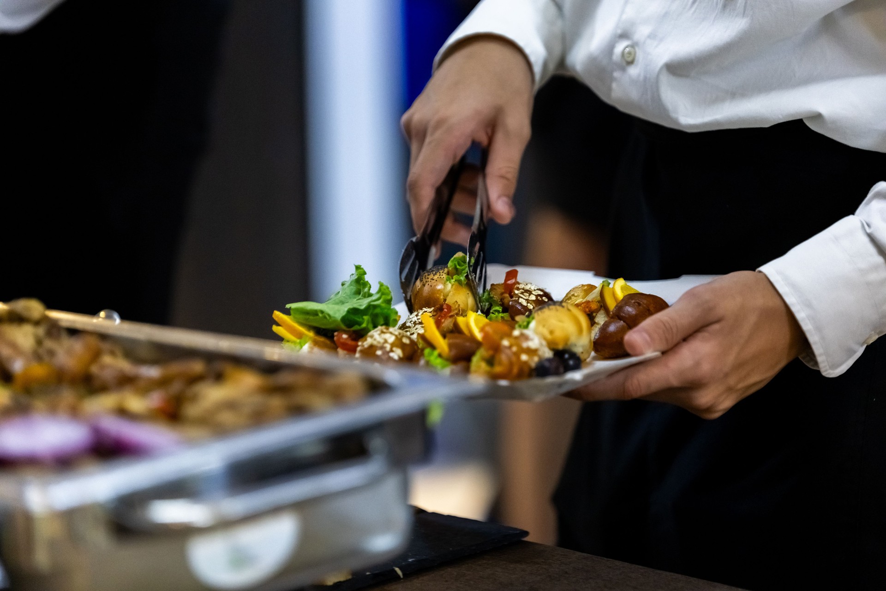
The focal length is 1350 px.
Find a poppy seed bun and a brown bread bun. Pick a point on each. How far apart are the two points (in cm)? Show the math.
Poppy seed bun: pixel (442, 292), depth ~ 101.9 cm
Brown bread bun: pixel (625, 322), depth ~ 93.7 cm
Offset in the image plane ~ 12.9 cm
Depth offset = 101.9 - 93.7 = 8.2 cm
Total distance = sqrt(offset in the image plane**2 + depth offset**2) = sqrt(12.9**2 + 8.2**2) = 15.3 cm
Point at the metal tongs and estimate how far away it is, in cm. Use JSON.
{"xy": [433, 229], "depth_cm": 112.2}
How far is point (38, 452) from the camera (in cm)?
60.6
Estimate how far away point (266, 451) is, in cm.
59.1
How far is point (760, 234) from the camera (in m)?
1.083
